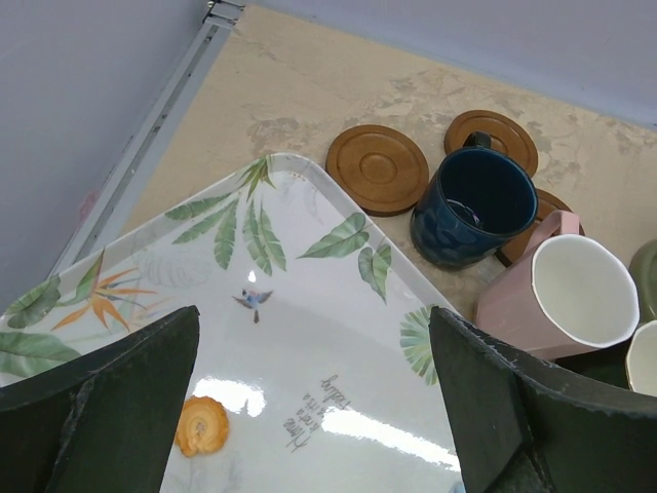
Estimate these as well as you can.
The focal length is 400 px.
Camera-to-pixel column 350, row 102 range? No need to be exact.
46 cm

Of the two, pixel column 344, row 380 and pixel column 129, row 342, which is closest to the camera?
pixel column 129, row 342

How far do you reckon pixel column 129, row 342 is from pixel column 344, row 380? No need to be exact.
24 cm

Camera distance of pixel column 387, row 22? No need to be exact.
52 cm

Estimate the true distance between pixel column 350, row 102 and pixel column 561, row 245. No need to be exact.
28 cm

